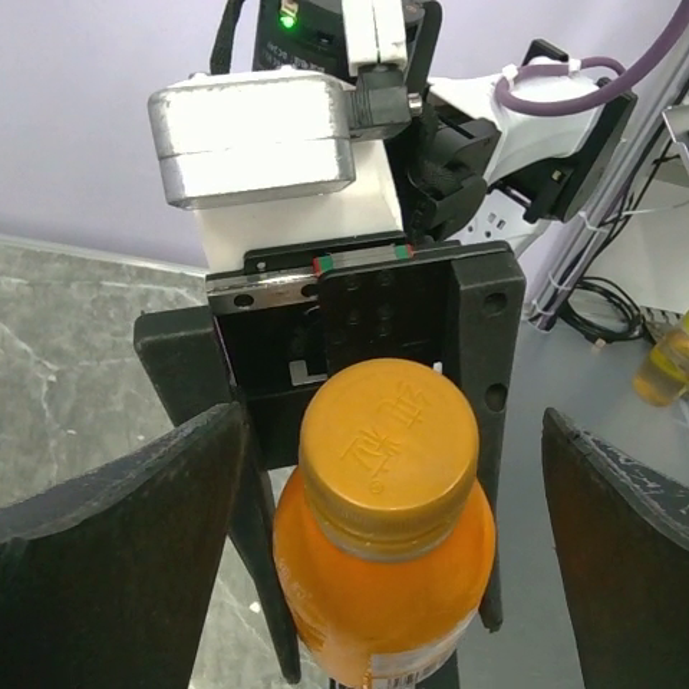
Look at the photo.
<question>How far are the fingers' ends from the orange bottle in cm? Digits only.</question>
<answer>2.8</answer>
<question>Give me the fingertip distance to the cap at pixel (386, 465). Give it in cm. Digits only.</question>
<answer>2.0</answer>
